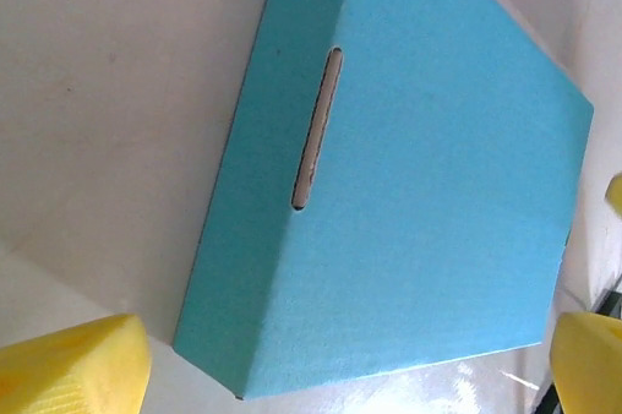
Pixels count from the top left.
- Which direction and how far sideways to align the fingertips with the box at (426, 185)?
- 2.4 centimeters right
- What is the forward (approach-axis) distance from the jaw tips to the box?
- about 6.1 centimeters
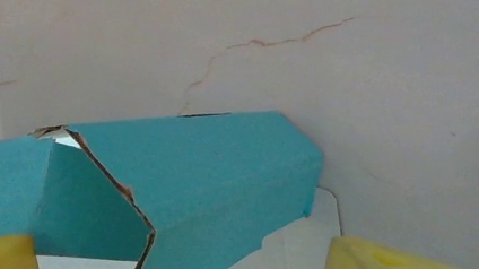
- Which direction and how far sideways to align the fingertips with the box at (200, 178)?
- 0.5 centimeters right
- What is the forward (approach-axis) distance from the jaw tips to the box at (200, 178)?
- about 2.3 centimeters
